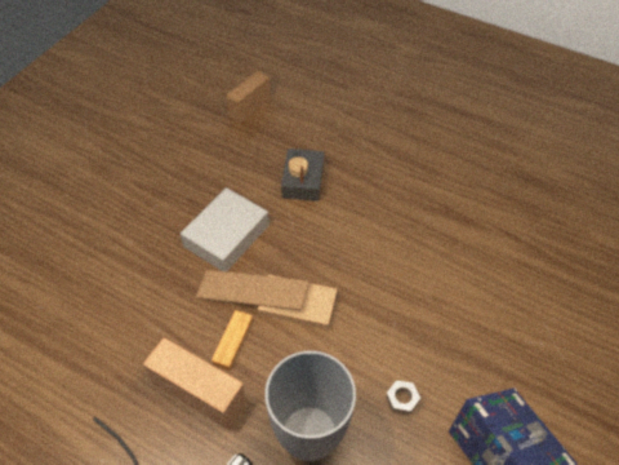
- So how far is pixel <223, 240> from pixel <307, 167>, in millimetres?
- Roughly 164 mm
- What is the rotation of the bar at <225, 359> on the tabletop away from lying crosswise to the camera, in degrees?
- Roughly 71 degrees
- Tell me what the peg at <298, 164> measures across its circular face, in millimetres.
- Roughly 27 mm
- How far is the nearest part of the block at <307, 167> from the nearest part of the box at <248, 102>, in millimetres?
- Roughly 109 mm
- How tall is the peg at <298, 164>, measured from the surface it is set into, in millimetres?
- Roughly 11 mm
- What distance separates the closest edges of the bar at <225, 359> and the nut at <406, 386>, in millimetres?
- Roughly 182 mm
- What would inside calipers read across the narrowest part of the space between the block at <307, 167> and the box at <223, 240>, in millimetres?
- Roughly 49 mm
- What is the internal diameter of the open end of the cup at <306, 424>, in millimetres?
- Roughly 82 mm
